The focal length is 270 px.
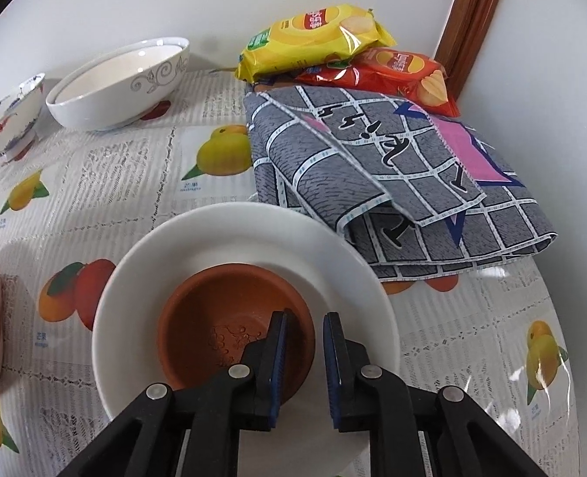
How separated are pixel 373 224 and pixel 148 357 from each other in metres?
0.150

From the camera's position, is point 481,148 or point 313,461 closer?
point 313,461

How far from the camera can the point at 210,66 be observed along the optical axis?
14.00 inches

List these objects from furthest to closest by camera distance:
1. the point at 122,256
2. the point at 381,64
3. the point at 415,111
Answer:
the point at 381,64, the point at 415,111, the point at 122,256

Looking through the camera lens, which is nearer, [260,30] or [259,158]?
[259,158]

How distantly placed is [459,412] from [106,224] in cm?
23.9

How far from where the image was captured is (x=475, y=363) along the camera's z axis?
14.2 centimetres

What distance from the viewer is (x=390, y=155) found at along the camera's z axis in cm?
20.5

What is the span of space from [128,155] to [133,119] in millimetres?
72

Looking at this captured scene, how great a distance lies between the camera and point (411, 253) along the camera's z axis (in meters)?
0.162

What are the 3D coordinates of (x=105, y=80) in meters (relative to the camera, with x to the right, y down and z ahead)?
(-0.278, -0.236, 0.271)

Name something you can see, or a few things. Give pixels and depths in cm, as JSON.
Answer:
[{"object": "folded grey checked cloth", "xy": [387, 164], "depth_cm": 19.6}, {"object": "smaller brown bowl", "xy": [212, 304], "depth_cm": 12.4}, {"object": "white bowl", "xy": [195, 242], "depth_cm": 12.0}]

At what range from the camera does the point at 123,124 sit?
249 millimetres

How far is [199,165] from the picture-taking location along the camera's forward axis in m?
0.219

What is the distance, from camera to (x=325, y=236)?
0.118 meters

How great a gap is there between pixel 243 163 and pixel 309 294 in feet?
0.473

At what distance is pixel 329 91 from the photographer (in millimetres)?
223

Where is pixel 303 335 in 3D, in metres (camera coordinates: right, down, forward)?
(0.004, 0.042, 0.111)
